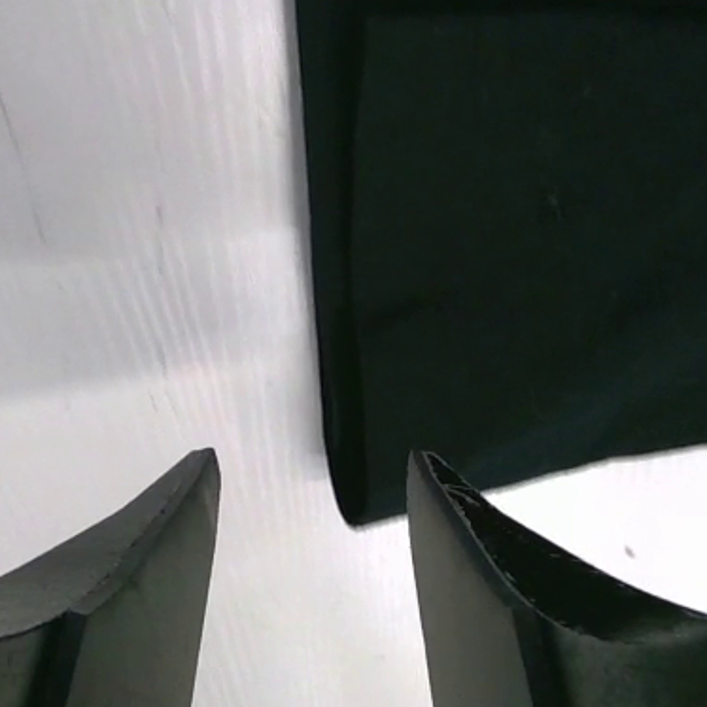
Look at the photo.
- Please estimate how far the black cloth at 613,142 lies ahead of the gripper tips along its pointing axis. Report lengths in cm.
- around 7.0 centimetres
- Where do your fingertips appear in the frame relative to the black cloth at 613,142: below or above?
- below
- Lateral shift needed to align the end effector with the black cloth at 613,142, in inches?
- right 2.8 inches
